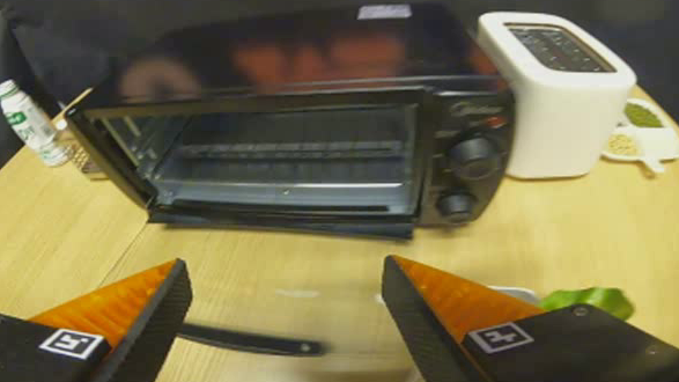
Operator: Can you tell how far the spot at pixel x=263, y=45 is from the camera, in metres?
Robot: I'd estimate 0.314 metres.
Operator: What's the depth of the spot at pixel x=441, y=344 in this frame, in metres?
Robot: Estimated at 0.095 metres.
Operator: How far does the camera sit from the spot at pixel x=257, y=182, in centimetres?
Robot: It's about 40.5 centimetres away.
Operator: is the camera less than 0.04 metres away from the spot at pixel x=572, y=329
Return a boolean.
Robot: False
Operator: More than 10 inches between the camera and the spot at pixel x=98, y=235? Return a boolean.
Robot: True
